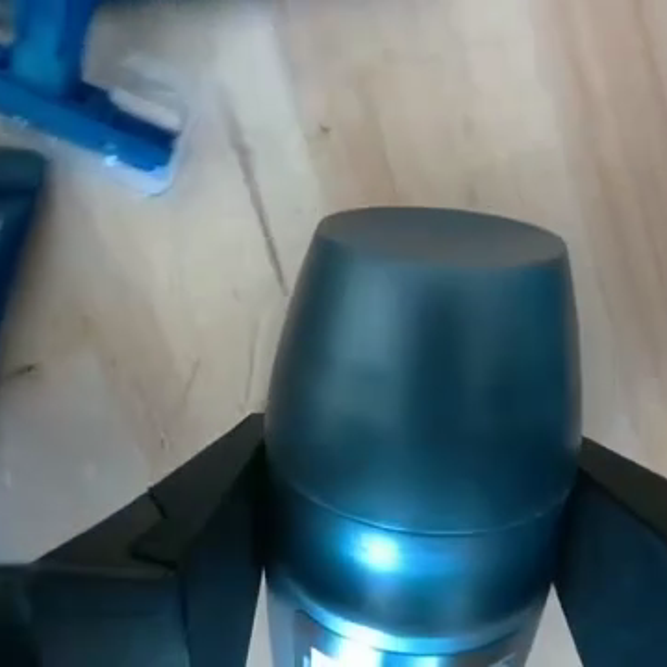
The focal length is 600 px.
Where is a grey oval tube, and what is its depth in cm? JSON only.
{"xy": [423, 423], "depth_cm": 7.1}
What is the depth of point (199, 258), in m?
0.130
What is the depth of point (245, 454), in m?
0.087
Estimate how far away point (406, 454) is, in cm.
7.2
